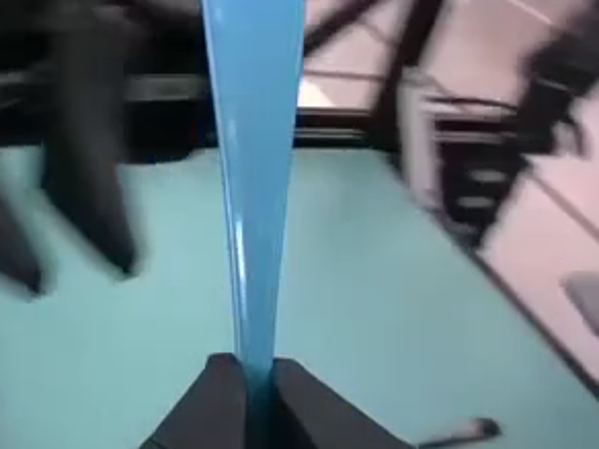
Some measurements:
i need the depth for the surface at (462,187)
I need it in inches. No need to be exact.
35

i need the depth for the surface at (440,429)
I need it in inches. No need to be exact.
19

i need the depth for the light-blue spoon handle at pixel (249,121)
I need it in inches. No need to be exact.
4

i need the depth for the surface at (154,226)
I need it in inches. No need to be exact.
22

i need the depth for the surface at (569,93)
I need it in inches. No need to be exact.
35

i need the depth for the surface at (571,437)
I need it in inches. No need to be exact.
20

